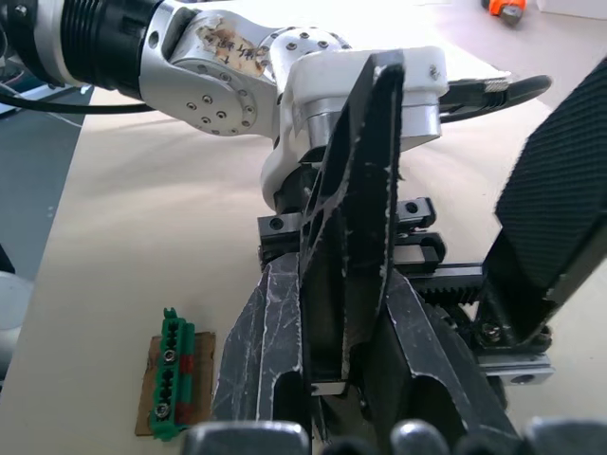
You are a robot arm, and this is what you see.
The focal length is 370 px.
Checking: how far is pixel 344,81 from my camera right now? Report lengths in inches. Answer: 4.5 inches
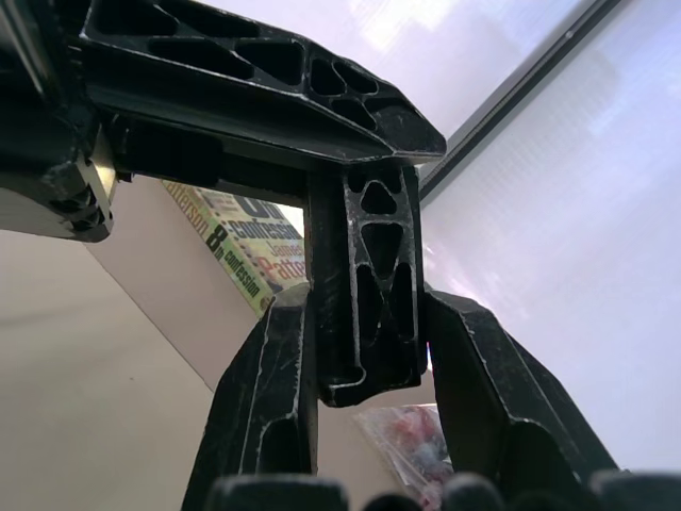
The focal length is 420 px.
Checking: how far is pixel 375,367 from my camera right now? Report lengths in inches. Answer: 3.6 inches
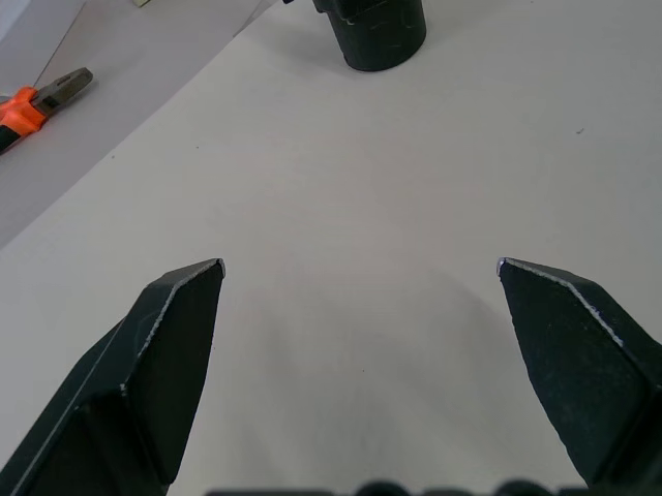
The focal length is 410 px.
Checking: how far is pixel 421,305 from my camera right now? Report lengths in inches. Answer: 5.7 inches
